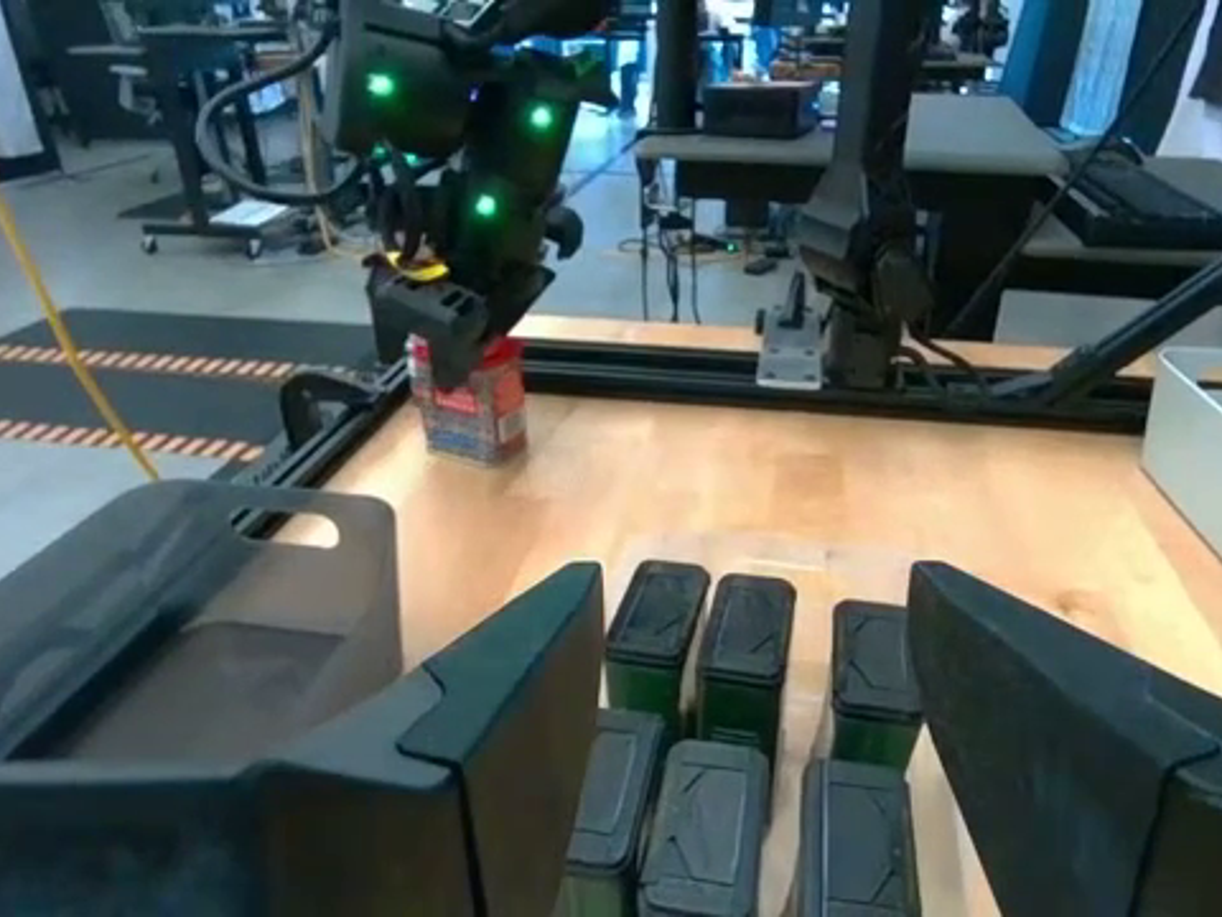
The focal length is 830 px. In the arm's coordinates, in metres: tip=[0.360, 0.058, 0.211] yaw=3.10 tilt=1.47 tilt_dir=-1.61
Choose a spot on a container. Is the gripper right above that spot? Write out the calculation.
Container: pixel (703, 857)
Going straight down, the gripper lands: below the image
Offset right in the image: about -0.003 m
Offset up in the image: about 0.063 m
Image right, in the arm's axes = (cos(yaw), sin(yaw)) = (cos(3.10), sin(3.10)) = (-0.999, 0.042)
Image up, in the arm's axes = (-sin(yaw), cos(yaw)) = (-0.042, -0.999)
Move = offset right * image right + offset up * image up = -0.003 * (-0.999, 0.042) + 0.063 * (-0.042, -0.999) = (0.000, -0.063) m
New position = tip + move = (0.360, 0.058) + (0.000, -0.063) = (0.360, -0.005) m
Length of the move = sqrt(0.000^2 + (-0.063)^2) = 0.063 m
Lined up (within 0.02 m)? 0.063 >= 0.02, so no
